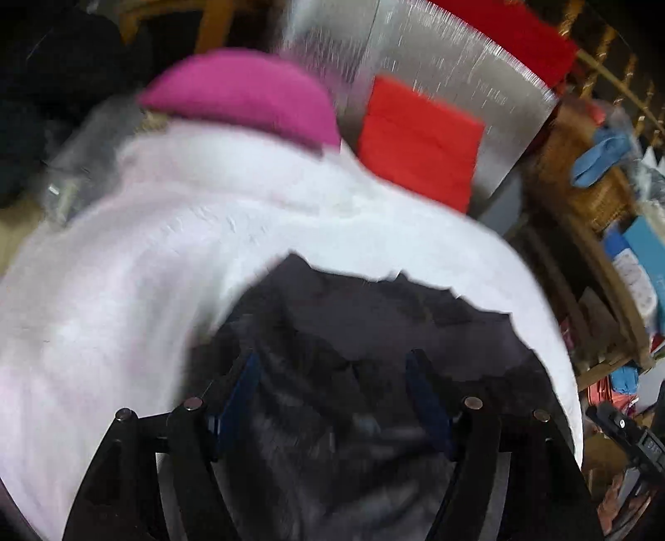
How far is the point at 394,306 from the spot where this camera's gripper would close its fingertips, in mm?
183

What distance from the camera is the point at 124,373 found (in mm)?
173

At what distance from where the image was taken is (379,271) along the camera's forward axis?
383 millimetres

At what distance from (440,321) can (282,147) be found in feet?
1.256

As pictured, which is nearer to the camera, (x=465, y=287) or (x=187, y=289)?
(x=187, y=289)

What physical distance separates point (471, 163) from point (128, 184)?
0.932 meters

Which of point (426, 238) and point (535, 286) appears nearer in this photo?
point (426, 238)

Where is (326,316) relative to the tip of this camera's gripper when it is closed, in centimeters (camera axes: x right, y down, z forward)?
(-0.5, -0.3, 13.0)

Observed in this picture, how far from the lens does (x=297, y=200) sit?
42.4 cm

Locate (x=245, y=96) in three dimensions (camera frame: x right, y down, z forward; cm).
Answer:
(-14.1, -31.2, 32.0)

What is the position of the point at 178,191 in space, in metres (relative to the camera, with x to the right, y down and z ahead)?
(-0.263, -0.163, 0.365)

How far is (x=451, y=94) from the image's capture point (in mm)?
613

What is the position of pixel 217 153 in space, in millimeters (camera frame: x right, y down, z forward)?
(-199, -234, 378)

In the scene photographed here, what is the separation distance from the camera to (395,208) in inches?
20.23

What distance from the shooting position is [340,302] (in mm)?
280

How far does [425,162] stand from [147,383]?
78.0cm

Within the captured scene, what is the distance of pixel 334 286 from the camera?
297 millimetres

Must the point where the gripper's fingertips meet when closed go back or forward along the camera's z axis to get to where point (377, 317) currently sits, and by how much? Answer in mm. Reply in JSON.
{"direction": "forward", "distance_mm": 147}

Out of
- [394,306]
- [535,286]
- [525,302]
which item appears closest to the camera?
[394,306]

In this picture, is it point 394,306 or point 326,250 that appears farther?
point 326,250

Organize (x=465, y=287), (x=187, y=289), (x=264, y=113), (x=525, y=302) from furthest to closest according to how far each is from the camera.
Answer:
(x=525, y=302) → (x=465, y=287) → (x=264, y=113) → (x=187, y=289)

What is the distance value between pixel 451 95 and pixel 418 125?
216 mm

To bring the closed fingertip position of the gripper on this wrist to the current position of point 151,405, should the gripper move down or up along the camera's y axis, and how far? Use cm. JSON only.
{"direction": "down", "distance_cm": 7.2}

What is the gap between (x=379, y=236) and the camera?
43.9 centimetres

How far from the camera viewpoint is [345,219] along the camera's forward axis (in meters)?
0.441

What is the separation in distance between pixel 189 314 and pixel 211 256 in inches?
3.54

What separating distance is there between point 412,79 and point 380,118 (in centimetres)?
22.1
